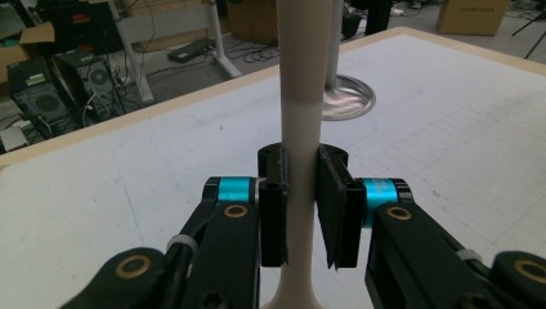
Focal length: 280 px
[request] Give a pixel on a metal stand, and its distance along the optical axis in millimetres. (Use "None" if it's out of view.)
[reply] 348,97, 444 millimetres
[request] So is the spot at pixel 41,231 further from the camera than 100 millimetres, would you say? Answer yes or no.
[reply] yes
[request] Please compute the straight-line distance between the spot at pixel 222,243 and the spot at pixel 107,94.
[reply] 1747 millimetres
